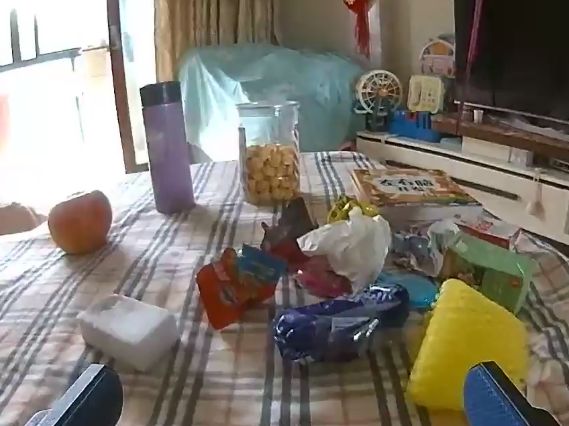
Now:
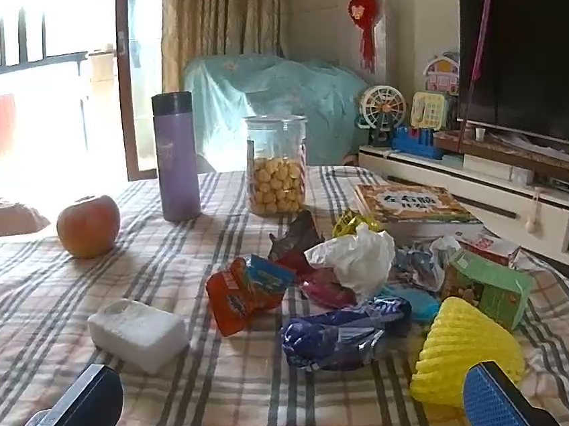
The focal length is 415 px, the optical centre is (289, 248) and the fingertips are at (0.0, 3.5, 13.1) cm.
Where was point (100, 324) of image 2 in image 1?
[89, 321]
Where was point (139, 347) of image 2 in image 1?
[129, 344]
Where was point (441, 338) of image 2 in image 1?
[440, 329]
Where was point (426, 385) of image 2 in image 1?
[424, 384]
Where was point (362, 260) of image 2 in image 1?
[357, 246]
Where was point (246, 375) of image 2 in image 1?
[238, 369]
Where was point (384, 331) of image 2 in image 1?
[380, 320]
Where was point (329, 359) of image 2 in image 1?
[324, 351]
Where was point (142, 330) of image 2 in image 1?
[132, 326]
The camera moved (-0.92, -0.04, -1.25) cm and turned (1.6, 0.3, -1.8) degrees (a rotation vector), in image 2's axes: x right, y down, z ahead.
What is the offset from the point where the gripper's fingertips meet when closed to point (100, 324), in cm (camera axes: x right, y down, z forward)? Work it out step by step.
Match in image 1: (89, 321)
Lens distortion: too large to triangulate
Estimated depth ≈ 32.1 cm
Right of the camera ≈ -16.0 cm
Down from the camera ≈ 6.5 cm
Offset = (right, down, depth) - fingertips = (-16.0, 6.5, 32.1) - (0.0, 3.5, 13.1) = (-16.0, 3.0, 19.0) cm
Between the fingers? no
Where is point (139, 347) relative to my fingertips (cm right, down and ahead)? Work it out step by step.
Match in image 1: (129, 344)
Lens distortion: too large to triangulate
Estimated depth ≈ 29.9 cm
Right of the camera ≈ -11.6 cm
Down from the camera ≈ 7.7 cm
Offset = (right, down, depth) - fingertips = (-11.6, 7.7, 29.9) - (0.0, 3.5, 13.1) = (-11.6, 4.2, 16.8) cm
Between the fingers? no
